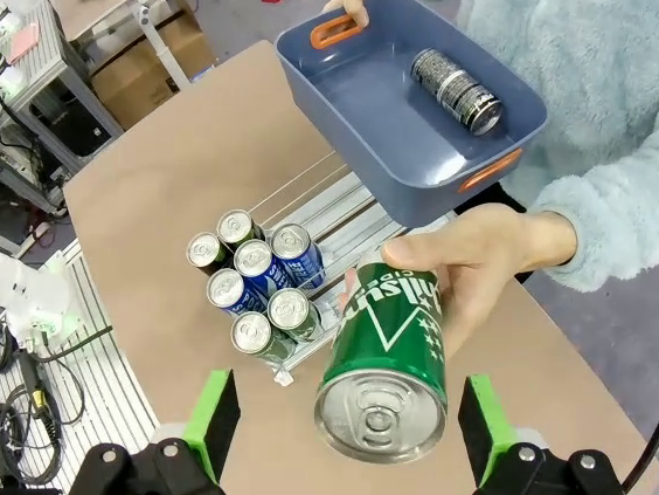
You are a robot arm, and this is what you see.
<question>Guess how far the green aluminium drink can at pixel 386,366 is from the lens.
1) 3.6 inches 2) 6.0 inches</question>
<answer>2</answer>
<question>For this image, determine the depth of the spot at 191,311.
1) 60.8 inches 2) 40.4 inches 3) 26.8 inches</question>
<answer>3</answer>
<question>Say how far the green aluminium drink can at pixel 386,366 is from the spot at 191,311.
1) 23.3 inches 2) 16.0 inches</question>
<answer>1</answer>
<question>Find the distance between the spot at 140,224 and the camera.
1) 60.8 inches 2) 30.3 inches 3) 21.3 inches 4) 42.9 inches</question>
<answer>2</answer>
<question>Report the point-to-point distance between the spot at 7,53 and the spot at 367,362.
1) 32.3 inches 2) 54.8 inches 3) 93.1 inches 4) 19.0 inches</question>
<answer>3</answer>
<question>i need the depth for the spot at 367,362
1) 1.2 inches 2) 6.1 inches 3) 2.1 inches 4) 3.5 inches</question>
<answer>2</answer>
